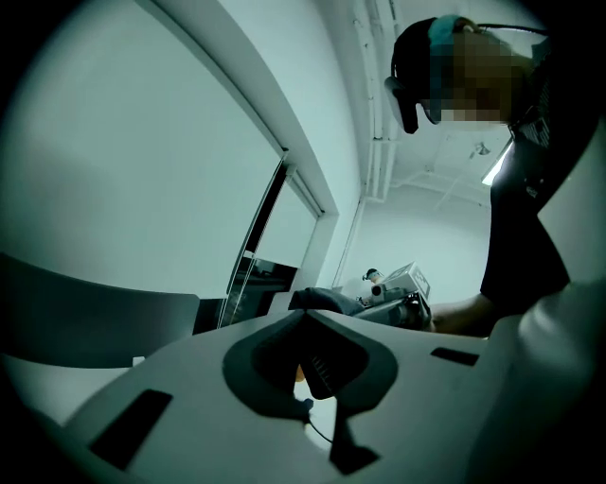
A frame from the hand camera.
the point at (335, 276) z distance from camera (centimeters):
228.1
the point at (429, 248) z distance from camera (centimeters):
207.3
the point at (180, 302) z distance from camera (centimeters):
27.4
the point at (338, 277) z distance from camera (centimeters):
233.4
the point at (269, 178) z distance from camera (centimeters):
68.1
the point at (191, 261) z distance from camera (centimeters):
44.3
